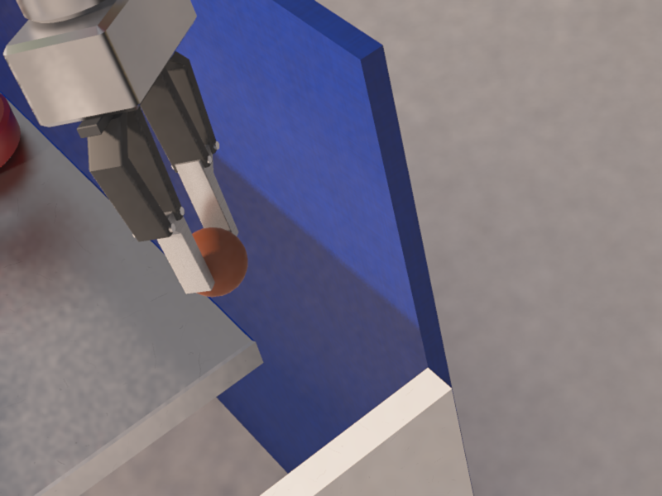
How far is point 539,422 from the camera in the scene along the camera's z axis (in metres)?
1.896

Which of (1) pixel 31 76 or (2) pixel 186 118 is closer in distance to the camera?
(1) pixel 31 76

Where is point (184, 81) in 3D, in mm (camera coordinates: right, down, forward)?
(-81, -93, 713)

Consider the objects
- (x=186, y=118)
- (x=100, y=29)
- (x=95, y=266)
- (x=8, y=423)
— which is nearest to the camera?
(x=100, y=29)

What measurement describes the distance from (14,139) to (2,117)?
0.077ft

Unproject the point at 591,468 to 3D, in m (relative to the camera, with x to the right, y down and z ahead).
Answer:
(0.371, 0.314, 1.829)

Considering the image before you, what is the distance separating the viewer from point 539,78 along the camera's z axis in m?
2.405

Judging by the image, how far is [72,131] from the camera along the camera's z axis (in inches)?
69.52

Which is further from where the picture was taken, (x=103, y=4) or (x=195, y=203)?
(x=195, y=203)

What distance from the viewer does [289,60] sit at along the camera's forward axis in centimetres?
96.8

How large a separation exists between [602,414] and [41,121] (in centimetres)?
139.7

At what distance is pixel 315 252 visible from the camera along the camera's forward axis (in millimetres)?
1186

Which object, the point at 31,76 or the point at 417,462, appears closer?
the point at 31,76

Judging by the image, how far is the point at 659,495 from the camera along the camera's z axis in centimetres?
178.0

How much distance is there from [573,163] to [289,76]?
52.53 inches

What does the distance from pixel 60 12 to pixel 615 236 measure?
5.296 ft

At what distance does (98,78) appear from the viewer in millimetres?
611

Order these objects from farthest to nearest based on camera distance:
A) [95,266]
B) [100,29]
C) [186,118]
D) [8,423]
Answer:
[95,266]
[8,423]
[186,118]
[100,29]

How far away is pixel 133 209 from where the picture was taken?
65.6 centimetres

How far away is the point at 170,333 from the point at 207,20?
267 mm

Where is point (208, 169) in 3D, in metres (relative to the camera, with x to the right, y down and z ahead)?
(-0.069, -0.044, 0.723)

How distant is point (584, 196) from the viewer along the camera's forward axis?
2.183 m

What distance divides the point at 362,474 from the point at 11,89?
1.414 metres
